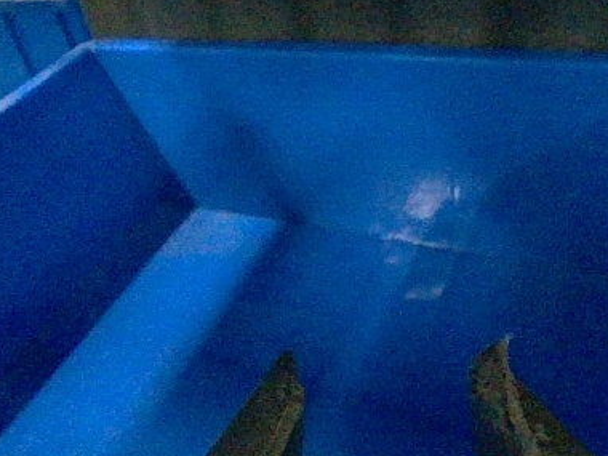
Question: the depth at the surface at [496, 415]?
Answer: 82 millimeters

Question: the depth at the surface at [149, 311]?
Answer: 528 millimeters

Question: the depth at the surface at [101, 101]?
Answer: 557 millimeters

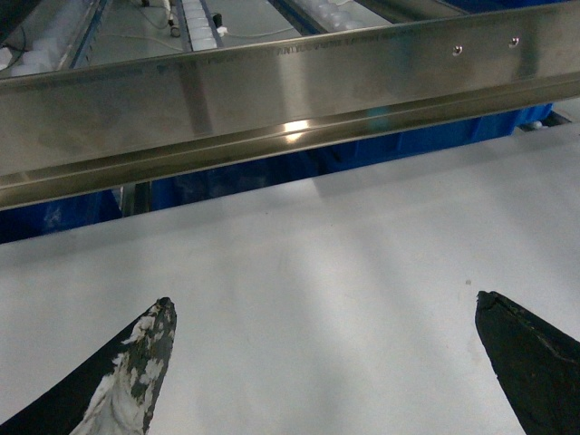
Question: the depth at the surface at [499, 295]?
Answer: 96 millimeters

Question: the depth at the surface at [422, 241]?
Answer: 375 millimeters

Question: the depth at the surface at [218, 244]?
Answer: 365 millimeters

